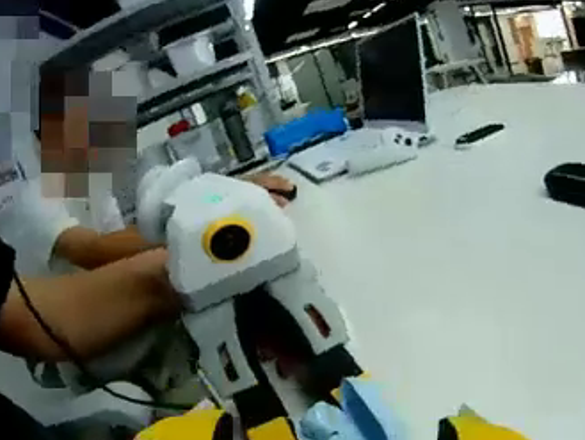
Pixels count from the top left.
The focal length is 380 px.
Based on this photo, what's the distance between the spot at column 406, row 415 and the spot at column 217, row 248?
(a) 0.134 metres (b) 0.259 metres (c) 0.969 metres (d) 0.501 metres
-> a
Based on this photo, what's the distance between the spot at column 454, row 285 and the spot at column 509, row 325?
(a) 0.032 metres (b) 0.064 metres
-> b
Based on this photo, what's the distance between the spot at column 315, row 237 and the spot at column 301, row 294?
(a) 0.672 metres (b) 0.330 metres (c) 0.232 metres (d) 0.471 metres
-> c
